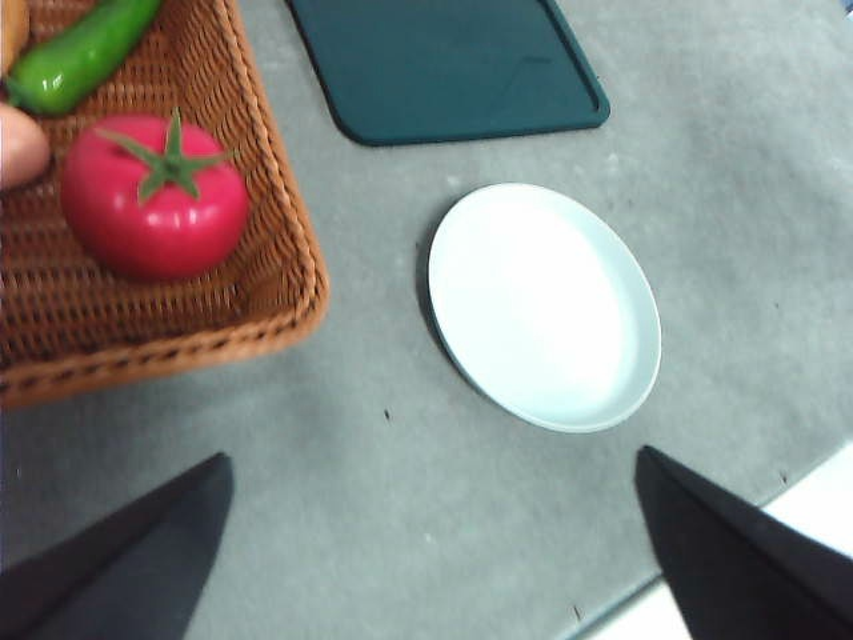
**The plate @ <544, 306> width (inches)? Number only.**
7.4

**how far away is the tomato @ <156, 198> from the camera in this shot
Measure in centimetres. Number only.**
27.3

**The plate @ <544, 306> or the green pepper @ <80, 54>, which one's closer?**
green pepper

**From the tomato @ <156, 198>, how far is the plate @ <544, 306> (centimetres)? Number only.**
26.4

